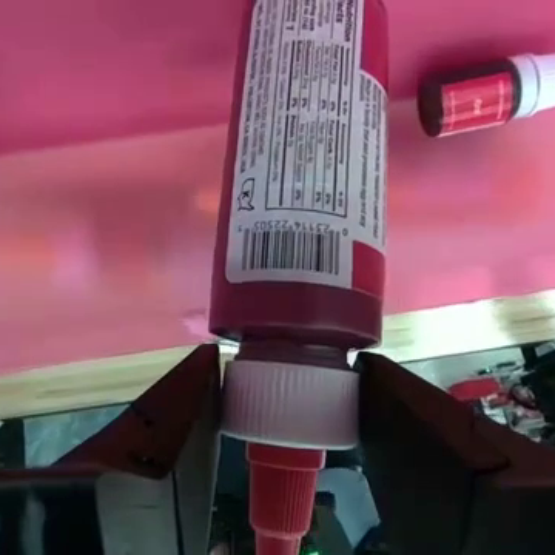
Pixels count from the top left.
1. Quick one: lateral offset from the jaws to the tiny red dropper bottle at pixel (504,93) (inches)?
Best guess: 2.5 inches right.
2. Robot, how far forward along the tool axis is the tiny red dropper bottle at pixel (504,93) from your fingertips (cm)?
That'd be 5.3 centimeters.
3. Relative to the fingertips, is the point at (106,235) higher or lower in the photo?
In the photo, the point at (106,235) appears higher than the fingertips.
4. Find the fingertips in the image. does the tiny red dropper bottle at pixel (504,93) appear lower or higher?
The tiny red dropper bottle at pixel (504,93) is higher in the image.
